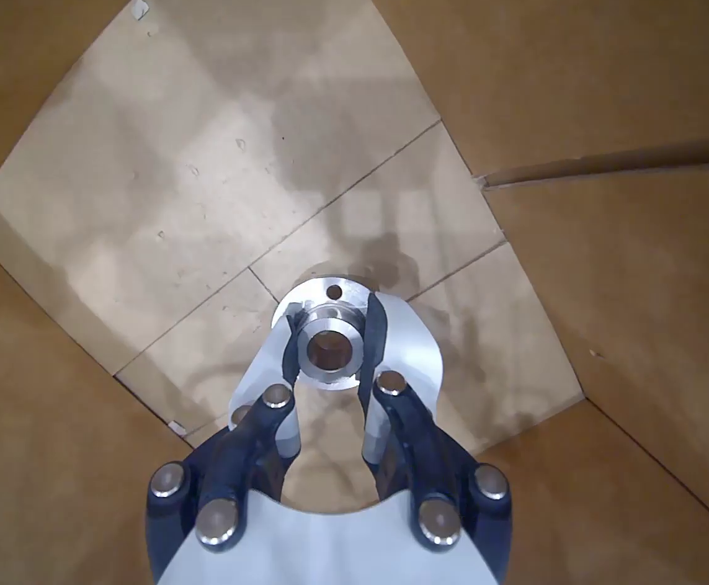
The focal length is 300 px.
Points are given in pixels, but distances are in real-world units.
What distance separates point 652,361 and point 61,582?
22.3 centimetres

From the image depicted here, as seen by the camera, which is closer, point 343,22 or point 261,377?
point 261,377

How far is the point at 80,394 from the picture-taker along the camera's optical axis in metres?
0.144

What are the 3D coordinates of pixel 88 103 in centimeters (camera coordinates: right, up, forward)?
(-11.9, 8.4, 12.4)

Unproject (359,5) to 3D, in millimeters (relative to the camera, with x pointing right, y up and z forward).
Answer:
(2, 114, 116)

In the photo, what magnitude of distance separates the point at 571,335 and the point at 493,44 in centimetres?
12.6

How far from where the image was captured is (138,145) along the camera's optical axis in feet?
0.430

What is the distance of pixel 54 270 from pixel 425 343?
19.1 cm

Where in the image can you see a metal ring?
(315, 288)

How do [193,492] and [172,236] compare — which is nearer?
[193,492]

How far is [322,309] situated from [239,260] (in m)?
0.053

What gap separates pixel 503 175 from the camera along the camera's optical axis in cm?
11.1

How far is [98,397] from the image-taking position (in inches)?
5.97

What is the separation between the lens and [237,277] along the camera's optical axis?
0.495ft

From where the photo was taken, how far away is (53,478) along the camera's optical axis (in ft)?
0.374

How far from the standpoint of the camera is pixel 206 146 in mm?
132

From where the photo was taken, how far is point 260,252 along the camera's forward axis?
0.147 m

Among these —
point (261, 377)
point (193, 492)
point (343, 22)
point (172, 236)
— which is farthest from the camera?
point (172, 236)
